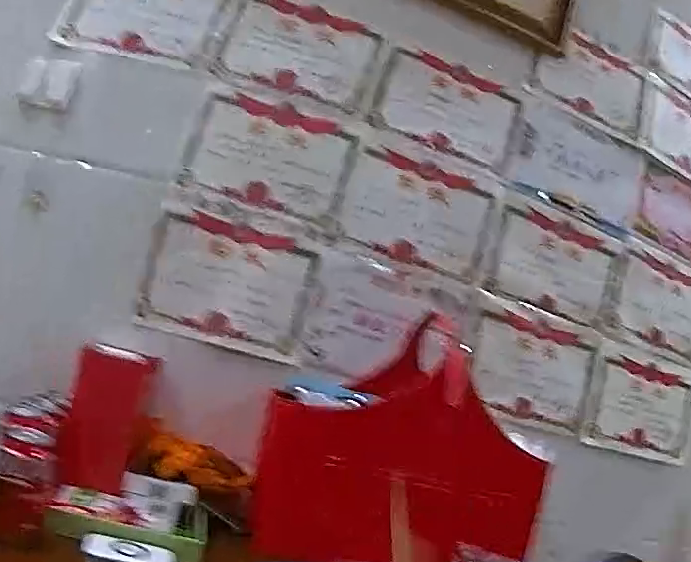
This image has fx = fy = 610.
1. Give me the direct distance from the surface at (322, 19) to the surface at (572, 35).
They're about 497 mm apart.
2. Tell me how far into the scene the surface at (322, 19) sits, measured from the camera.
It's roughly 1000 mm from the lens.
3. How far from the camera would you say the surface at (606, 150) is?
About 1103 mm.
4. Which is closer to where the photo was taken from, the surface at (61, 363) or the surface at (572, 35)?
The surface at (61, 363) sits closer.
5. distance camera the surface at (543, 557)
1010 mm or so.
6. Distance of the surface at (122, 347) from the lens?
Approximately 890 mm.
7. What's the distance to the surface at (345, 323) from the camera position?
About 967 mm.
